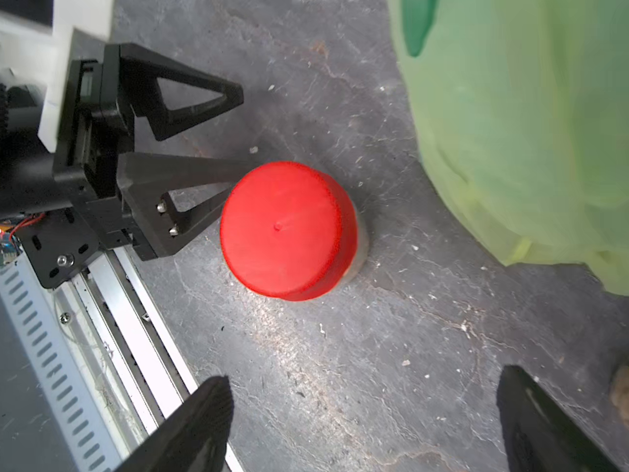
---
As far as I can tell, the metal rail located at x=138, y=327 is three hundred thirty-four millimetres from the camera.
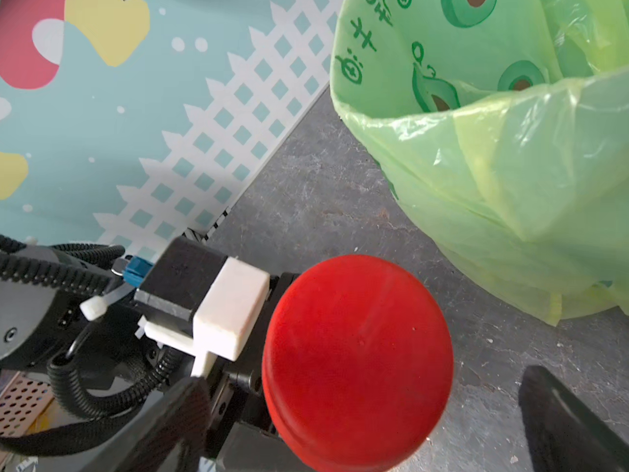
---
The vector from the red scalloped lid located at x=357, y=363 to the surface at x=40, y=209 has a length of six hundred seventy-seven millimetres.
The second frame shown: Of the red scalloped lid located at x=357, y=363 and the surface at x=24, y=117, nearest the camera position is the red scalloped lid located at x=357, y=363.
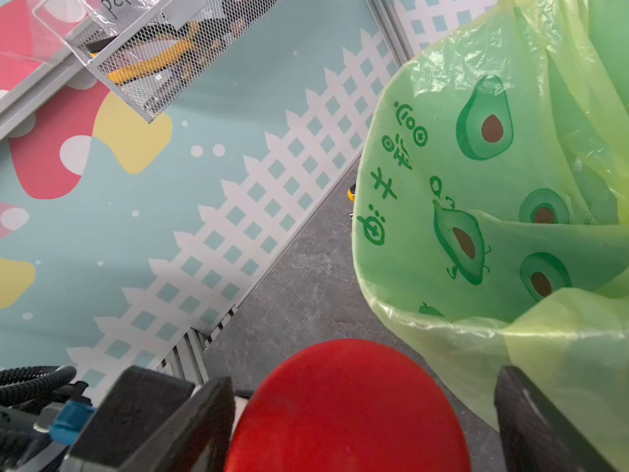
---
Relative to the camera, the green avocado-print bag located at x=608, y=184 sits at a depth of two hundred forty-three millimetres.
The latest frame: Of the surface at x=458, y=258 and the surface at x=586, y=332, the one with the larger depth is the surface at x=458, y=258.
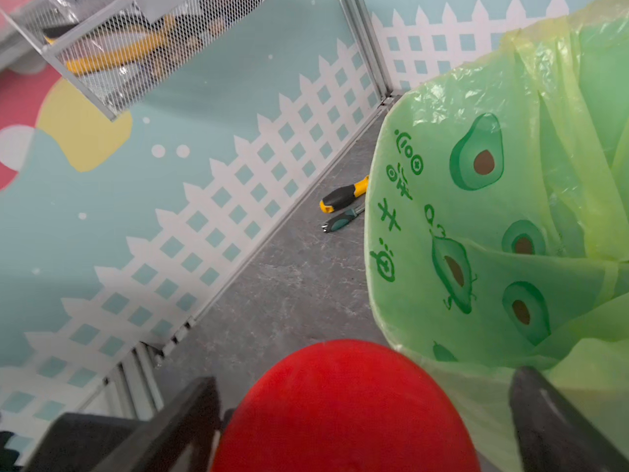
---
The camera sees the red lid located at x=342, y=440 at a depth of eighty-five millimetres.
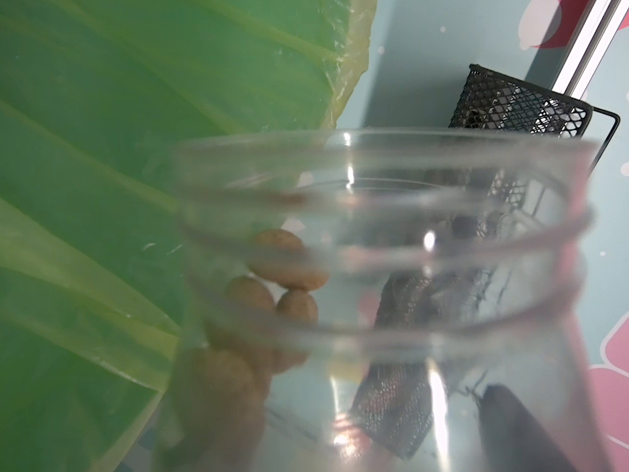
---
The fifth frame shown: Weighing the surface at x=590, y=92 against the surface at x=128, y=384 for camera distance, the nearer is the surface at x=128, y=384.
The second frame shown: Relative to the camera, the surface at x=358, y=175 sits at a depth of five hundred seven millimetres.
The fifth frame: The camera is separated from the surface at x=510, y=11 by three hundred twenty-five millimetres.
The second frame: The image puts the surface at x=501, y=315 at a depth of three hundred eleven millimetres.
